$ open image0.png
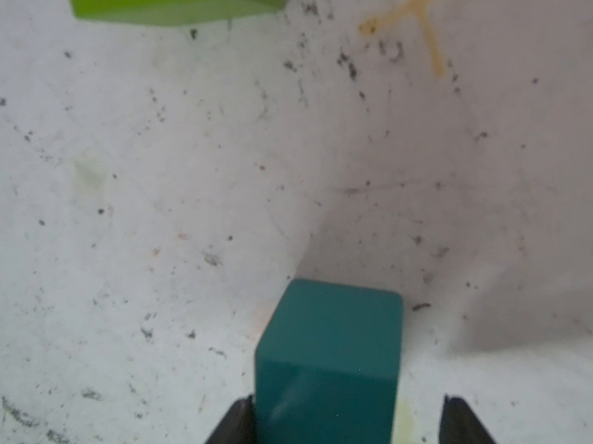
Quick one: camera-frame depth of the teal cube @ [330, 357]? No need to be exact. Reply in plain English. The distance from the camera to the teal cube @ [330, 357] is 9 cm.
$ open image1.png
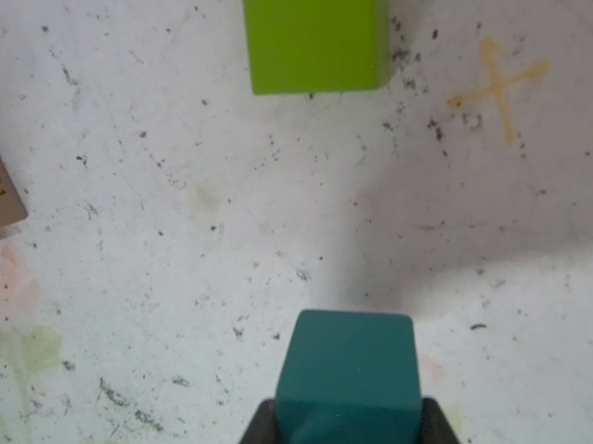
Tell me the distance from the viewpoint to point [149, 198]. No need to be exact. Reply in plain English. In camera coordinates, point [149, 198] has a depth of 15 cm.
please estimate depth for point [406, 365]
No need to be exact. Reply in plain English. Looking through the camera, point [406, 365] is about 9 cm away.
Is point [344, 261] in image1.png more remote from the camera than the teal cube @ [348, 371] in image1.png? yes
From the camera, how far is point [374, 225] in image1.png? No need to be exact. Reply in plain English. In camera coordinates, point [374, 225] in image1.png has a depth of 12 cm.
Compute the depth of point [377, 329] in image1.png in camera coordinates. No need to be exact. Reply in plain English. Point [377, 329] in image1.png is at a depth of 10 cm.
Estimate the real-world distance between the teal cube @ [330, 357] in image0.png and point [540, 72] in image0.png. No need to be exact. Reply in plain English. In the real scene, the teal cube @ [330, 357] in image0.png and point [540, 72] in image0.png are separated by 7 cm, point to point.
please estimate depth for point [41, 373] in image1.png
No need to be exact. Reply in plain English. The distance between the lens and point [41, 373] in image1.png is 19 cm.
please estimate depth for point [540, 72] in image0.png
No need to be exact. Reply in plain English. The estimated depth of point [540, 72] in image0.png from the camera is 8 cm.
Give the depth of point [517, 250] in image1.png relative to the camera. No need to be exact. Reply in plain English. Measured from the camera, point [517, 250] in image1.png is 11 cm away.
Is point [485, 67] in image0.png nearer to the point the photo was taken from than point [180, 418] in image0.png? yes
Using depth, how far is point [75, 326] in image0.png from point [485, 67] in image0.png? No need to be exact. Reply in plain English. The vector from point [75, 326] in image0.png to point [485, 67] in image0.png has a length of 14 cm.
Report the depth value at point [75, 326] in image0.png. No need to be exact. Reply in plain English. The camera sees point [75, 326] in image0.png at a depth of 14 cm.
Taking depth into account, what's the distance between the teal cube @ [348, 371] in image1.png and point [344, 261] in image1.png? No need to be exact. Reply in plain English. Going straight from the teal cube @ [348, 371] in image1.png to point [344, 261] in image1.png covers 5 cm.
